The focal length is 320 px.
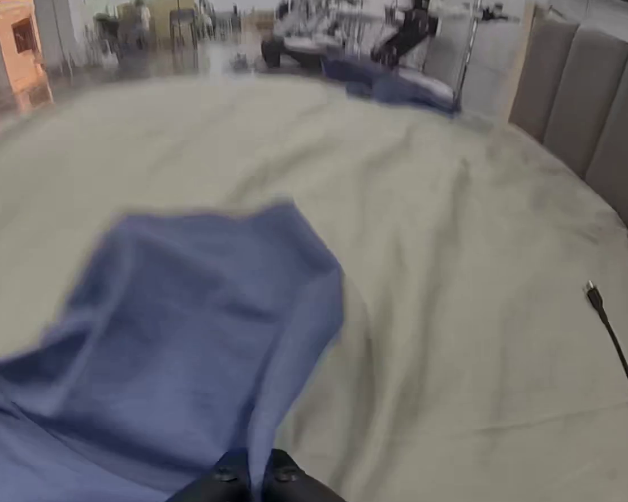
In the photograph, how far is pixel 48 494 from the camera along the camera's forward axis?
0.210 ft

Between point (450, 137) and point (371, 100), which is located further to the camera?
point (371, 100)

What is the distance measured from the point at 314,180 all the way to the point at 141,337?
0.20m

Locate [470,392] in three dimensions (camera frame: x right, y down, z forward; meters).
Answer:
(0.081, 0.065, 0.139)

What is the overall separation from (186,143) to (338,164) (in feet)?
0.53

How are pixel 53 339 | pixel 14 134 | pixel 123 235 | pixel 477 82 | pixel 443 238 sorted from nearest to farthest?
1. pixel 53 339
2. pixel 123 235
3. pixel 443 238
4. pixel 14 134
5. pixel 477 82

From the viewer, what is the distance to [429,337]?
0.529 feet

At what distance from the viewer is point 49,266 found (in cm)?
15.9

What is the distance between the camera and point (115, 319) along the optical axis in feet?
0.39

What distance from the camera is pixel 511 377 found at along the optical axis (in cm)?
15.0

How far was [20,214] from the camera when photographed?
7.97 inches

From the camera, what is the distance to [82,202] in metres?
0.22

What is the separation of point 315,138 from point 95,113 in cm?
38.9

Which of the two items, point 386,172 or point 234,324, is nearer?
point 234,324

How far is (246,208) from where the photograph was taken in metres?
0.23

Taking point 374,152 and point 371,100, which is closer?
point 374,152

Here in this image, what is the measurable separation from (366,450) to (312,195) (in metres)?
0.19

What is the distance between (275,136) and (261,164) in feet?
0.26

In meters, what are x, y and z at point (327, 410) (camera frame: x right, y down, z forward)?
(0.007, 0.065, 0.122)

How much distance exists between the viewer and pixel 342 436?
0.11m

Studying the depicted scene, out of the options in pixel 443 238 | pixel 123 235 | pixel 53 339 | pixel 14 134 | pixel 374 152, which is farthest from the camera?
pixel 14 134

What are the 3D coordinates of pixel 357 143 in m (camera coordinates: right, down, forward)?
(0.053, -0.126, 0.366)
